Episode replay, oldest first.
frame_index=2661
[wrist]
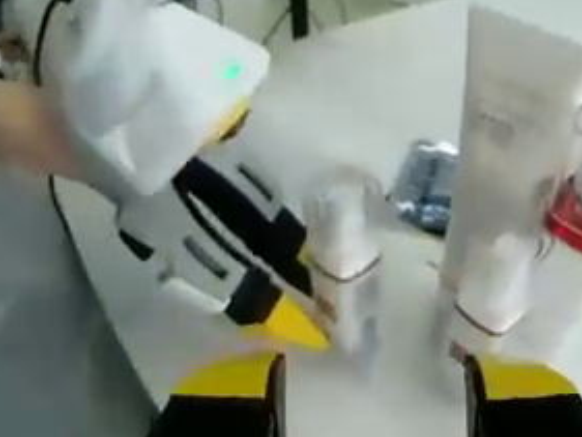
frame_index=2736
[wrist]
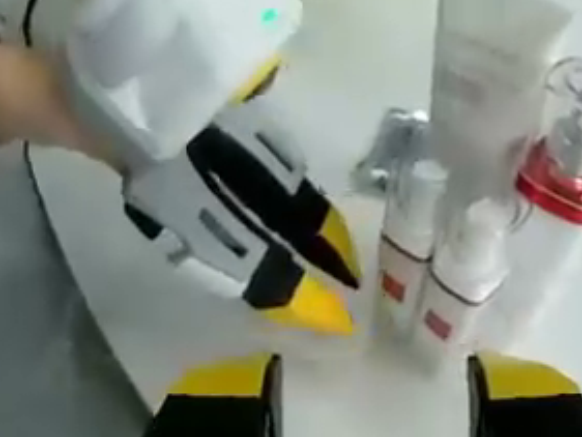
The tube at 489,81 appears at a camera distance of 0.151 m.
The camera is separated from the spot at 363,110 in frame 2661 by 0.453 m.
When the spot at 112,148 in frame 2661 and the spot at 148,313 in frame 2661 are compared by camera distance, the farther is the spot at 148,313 in frame 2661.
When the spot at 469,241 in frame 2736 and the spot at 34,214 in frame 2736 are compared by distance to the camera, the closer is the spot at 469,241 in frame 2736.
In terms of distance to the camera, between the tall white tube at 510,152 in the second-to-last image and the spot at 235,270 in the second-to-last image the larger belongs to the spot at 235,270 in the second-to-last image.
